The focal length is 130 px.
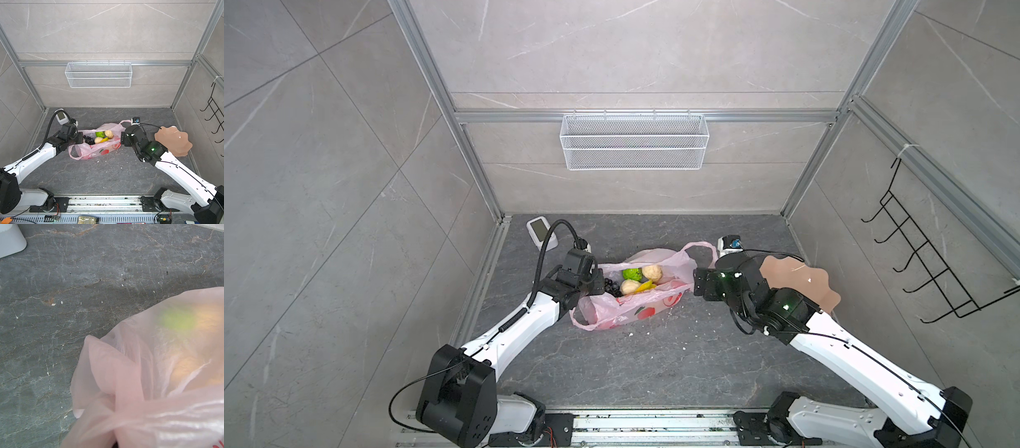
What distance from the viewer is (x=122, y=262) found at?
0.911 ft

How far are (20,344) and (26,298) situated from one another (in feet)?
0.252

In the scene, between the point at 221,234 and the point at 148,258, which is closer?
the point at 148,258

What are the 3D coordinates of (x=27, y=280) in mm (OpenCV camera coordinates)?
(-151, -96, 252)

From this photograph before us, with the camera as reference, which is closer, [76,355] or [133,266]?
[76,355]

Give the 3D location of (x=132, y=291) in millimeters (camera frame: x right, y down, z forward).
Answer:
(46, -91, 265)

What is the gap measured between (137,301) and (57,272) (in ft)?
0.542

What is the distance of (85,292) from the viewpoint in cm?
25.6

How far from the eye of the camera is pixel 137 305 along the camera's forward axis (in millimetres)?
260

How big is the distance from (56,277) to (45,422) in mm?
232

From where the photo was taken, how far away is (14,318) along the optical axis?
0.776 ft

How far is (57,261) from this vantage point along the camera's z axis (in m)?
0.264

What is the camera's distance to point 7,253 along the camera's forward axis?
0.827 feet

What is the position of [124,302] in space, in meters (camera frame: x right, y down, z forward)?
(0.028, -0.066, 0.259)

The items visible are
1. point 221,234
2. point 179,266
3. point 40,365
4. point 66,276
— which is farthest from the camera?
point 221,234

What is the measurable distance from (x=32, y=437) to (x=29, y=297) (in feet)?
0.679

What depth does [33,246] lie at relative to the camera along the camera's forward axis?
0.266 m

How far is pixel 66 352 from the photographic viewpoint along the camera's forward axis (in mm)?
231

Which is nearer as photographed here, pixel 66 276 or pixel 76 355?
pixel 76 355

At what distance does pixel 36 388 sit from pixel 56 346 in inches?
2.55

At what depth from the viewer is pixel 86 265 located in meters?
0.268

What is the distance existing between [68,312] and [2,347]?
110 millimetres

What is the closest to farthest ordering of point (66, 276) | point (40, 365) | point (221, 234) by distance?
point (40, 365) → point (66, 276) → point (221, 234)
